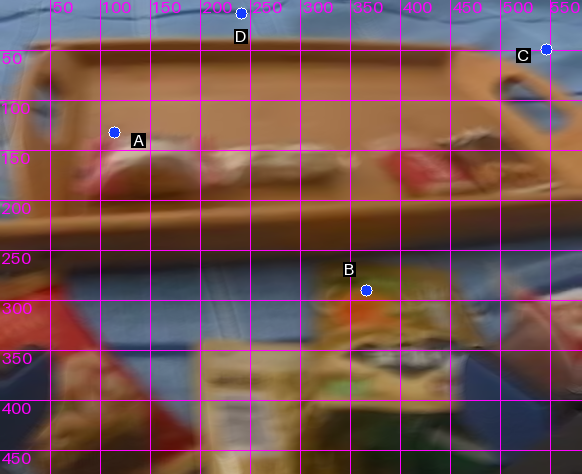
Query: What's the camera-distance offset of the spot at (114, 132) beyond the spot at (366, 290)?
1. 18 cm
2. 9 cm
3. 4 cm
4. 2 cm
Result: 2
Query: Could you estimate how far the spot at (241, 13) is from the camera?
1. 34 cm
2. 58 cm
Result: 2
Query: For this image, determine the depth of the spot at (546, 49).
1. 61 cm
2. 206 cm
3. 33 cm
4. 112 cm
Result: 1
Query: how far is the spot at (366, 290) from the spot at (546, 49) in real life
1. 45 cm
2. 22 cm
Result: 1
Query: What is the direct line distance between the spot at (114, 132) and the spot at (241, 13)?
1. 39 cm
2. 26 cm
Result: 2
